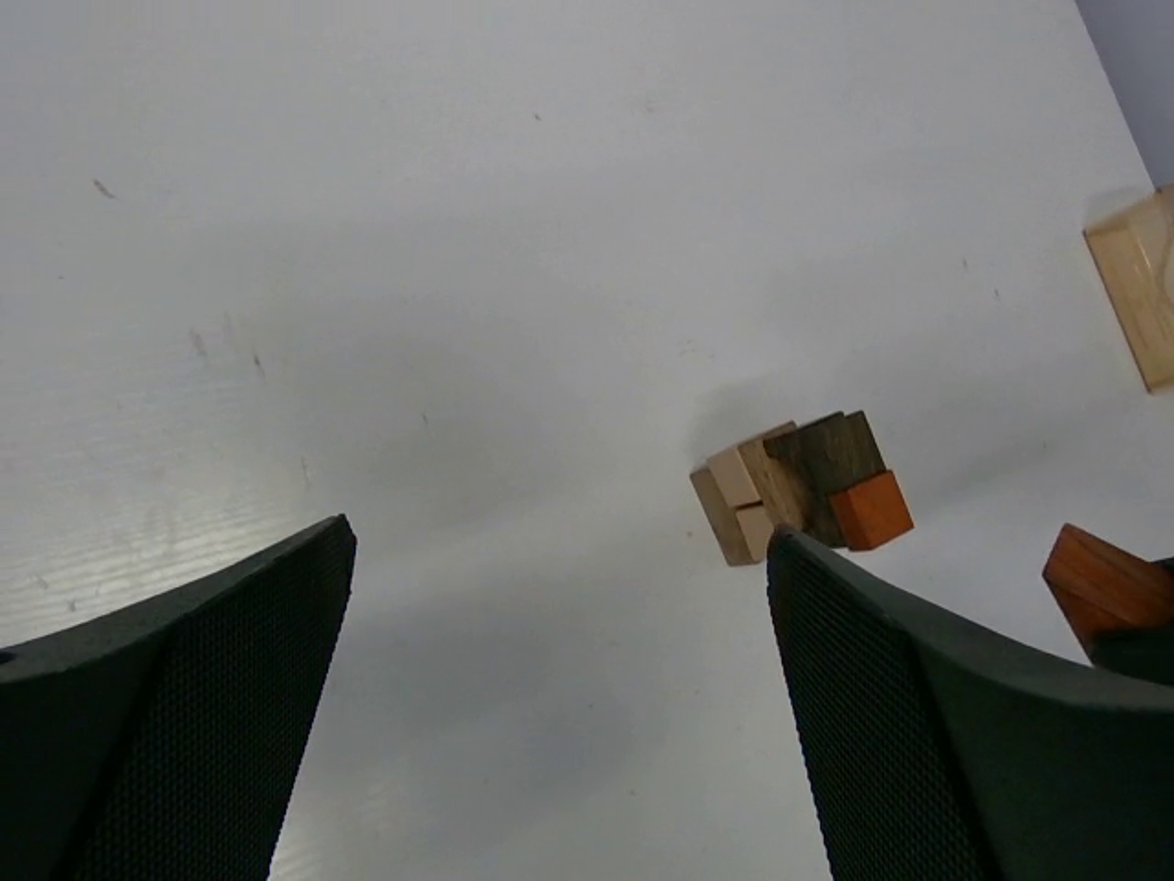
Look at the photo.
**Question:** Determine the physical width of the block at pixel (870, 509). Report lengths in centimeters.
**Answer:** Approximately 3 centimetres.

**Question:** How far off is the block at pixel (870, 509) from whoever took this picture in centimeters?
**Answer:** I'd say 32 centimetres.

